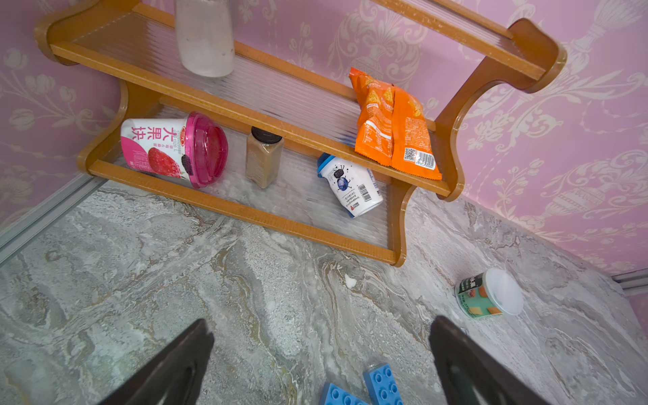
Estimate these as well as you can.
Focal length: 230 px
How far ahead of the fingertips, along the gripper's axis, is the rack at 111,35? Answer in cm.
26.2 centimeters
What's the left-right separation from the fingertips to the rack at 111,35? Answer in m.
left by 0.251 meters
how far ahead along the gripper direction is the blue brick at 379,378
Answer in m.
0.096 meters
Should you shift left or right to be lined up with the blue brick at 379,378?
right
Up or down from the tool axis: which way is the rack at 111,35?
up
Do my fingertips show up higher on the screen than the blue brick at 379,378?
yes
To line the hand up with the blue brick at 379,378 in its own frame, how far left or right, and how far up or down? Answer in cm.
right by 7.2 centimeters, then down by 22.7 centimeters
